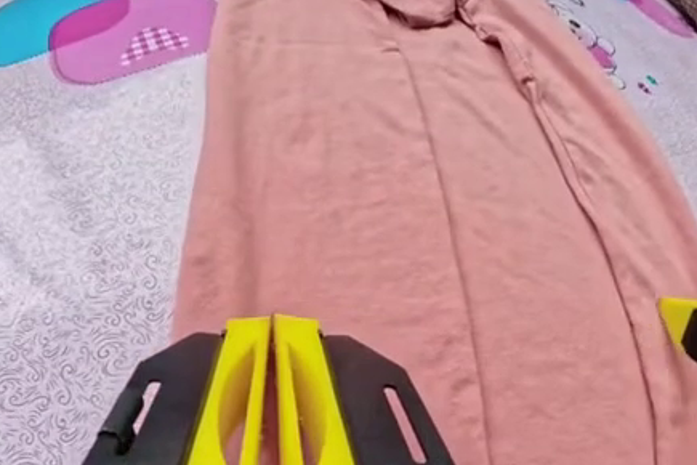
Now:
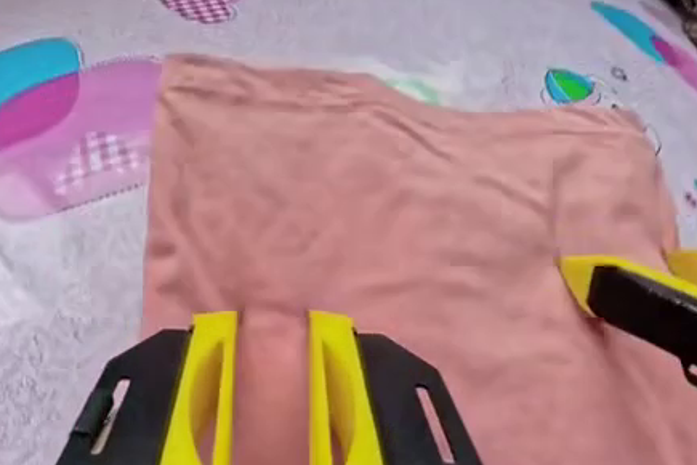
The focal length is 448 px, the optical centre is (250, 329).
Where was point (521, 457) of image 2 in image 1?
[510, 224]
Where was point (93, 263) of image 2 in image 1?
[158, 104]
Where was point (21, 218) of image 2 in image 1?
[91, 85]
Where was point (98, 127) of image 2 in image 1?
[150, 26]
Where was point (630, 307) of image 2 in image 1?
moved
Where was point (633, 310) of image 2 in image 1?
moved
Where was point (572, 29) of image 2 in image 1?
out of view
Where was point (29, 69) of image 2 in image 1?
out of view
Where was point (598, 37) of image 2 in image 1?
out of view
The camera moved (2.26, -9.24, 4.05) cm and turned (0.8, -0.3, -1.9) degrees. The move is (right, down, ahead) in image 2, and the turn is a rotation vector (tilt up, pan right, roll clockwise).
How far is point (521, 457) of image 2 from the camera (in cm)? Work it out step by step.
Same point in image 1: (510, 224)
Lens distortion: too large to triangulate
Depth ≈ 14.9 cm
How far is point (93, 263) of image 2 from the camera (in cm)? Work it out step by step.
Same point in image 1: (158, 104)
Lens distortion: too large to triangulate
Depth ≈ 18.6 cm
